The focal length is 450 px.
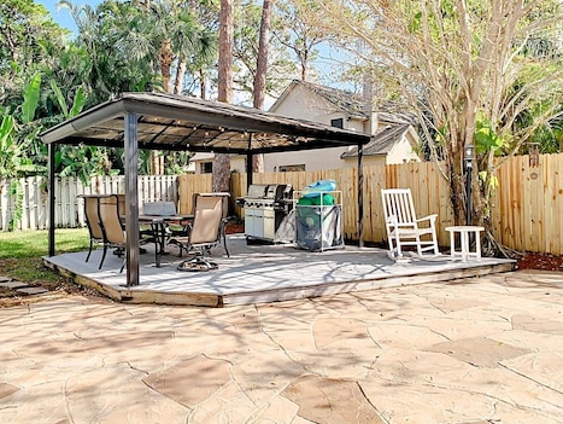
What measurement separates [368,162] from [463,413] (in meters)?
16.1

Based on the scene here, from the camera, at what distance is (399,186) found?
33.1ft

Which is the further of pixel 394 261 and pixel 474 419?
pixel 394 261

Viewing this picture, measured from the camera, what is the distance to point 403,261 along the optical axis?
7.42 metres

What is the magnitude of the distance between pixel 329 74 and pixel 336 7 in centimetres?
222

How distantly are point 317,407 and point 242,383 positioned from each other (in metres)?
0.59

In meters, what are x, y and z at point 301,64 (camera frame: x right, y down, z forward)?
(0.91, -6.56, 19.92)

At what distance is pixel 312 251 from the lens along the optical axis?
8.69 m

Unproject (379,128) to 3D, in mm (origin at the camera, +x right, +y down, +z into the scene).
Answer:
(4423, -3788, 20494)

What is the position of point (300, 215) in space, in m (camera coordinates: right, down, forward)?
(0.38, 0.07, 8.93)

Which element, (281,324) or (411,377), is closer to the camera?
(411,377)

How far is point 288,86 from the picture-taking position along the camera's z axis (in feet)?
65.6

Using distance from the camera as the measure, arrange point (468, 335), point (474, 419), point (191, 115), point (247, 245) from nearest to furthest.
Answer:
1. point (474, 419)
2. point (468, 335)
3. point (191, 115)
4. point (247, 245)

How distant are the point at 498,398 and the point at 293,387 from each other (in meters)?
1.25

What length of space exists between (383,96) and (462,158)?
2.54 m

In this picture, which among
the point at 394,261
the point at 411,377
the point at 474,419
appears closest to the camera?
the point at 474,419

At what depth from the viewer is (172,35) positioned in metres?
17.6

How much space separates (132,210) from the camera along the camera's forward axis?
5435 mm

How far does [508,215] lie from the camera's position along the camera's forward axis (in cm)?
849

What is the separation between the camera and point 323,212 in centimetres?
859

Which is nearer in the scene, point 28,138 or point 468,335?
point 468,335

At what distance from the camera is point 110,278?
6077 mm

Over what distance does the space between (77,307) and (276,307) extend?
7.60 feet
